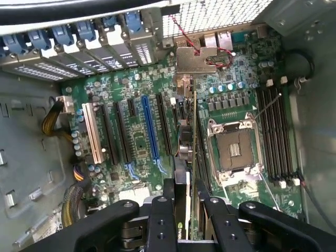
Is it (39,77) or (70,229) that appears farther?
(39,77)

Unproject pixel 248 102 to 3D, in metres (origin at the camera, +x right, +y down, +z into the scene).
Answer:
(0.114, -0.036, 0.293)

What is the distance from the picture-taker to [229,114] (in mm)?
299

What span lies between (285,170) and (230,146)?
3.62 inches

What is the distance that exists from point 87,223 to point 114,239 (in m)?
0.016

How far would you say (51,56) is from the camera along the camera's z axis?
18.9cm

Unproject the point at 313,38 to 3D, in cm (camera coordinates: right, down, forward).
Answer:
(16.8, -10.4, 23.6)

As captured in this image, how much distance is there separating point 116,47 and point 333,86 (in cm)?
23.2

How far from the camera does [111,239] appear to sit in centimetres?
9.2

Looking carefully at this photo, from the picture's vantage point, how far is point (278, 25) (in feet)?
0.749

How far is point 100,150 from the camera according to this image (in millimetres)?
295

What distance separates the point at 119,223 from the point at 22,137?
0.589 feet

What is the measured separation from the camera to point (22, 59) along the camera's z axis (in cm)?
18.3

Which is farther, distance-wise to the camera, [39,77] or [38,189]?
[39,77]

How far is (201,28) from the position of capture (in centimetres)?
24.1

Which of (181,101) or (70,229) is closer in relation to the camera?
(70,229)

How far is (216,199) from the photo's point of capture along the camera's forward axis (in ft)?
0.374
